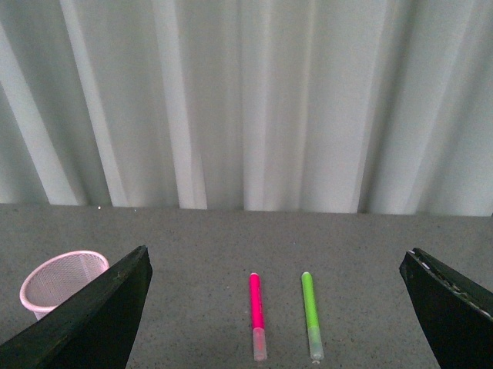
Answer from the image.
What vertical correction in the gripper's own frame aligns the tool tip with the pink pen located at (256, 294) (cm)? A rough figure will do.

down: 28 cm

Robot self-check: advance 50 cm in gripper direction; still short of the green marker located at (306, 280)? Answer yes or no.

no

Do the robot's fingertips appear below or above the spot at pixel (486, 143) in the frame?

below

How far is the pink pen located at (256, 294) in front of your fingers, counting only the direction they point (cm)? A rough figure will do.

about 23 cm

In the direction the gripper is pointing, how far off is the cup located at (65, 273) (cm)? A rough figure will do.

about 19 cm

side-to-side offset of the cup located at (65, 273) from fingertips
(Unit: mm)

left: 230 mm

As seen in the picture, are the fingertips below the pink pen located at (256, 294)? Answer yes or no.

no

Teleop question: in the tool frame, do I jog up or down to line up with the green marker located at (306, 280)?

down

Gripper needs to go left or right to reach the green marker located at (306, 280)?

right

